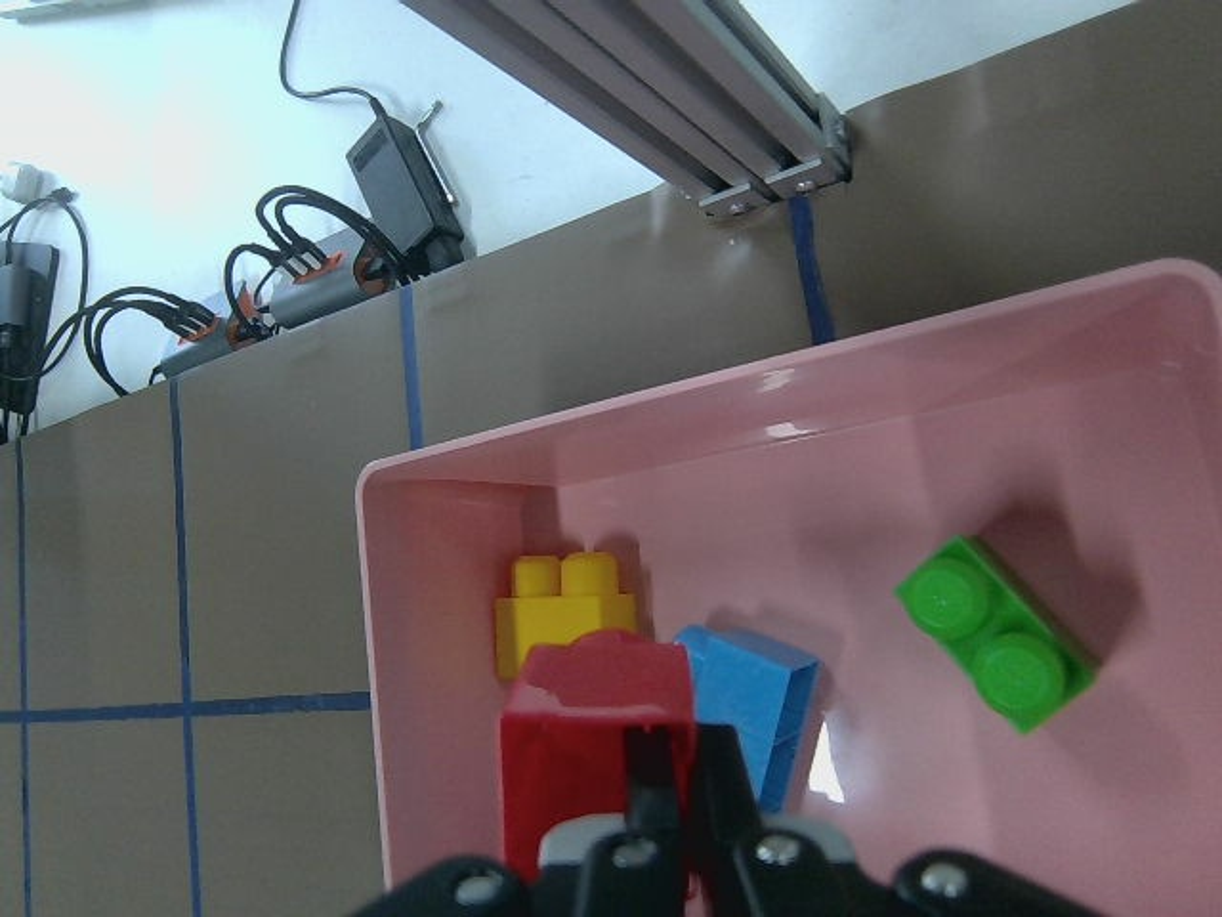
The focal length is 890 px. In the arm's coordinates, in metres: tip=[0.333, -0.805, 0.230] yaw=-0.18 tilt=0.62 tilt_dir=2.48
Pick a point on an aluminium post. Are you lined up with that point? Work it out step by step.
Aluminium post: at (631, 86)
Spot straight below the gripper: (681, 780)
Error right in the picture ≈ -0.059 m
Error up in the picture ≈ 0.204 m
Picture right, in the arm's axes = (cos(yaw), sin(yaw)) = (cos(-0.18), sin(-0.18)) = (0.984, -0.179)
Picture up, in the arm's axes = (-sin(yaw), cos(yaw)) = (0.179, 0.984)
Move = error right * picture right + error up * picture up = -0.059 * (0.984, -0.179) + 0.204 * (0.179, 0.984) = (-0.022, 0.211) m
New position = tip + move = (0.333, -0.805) + (-0.022, 0.211) = (0.311, -0.594) m
Length of the move = sqrt((-0.022)^2 + 0.211^2) = 0.212 m
Lined up (within 0.02 m)? 0.212 >= 0.02, so no
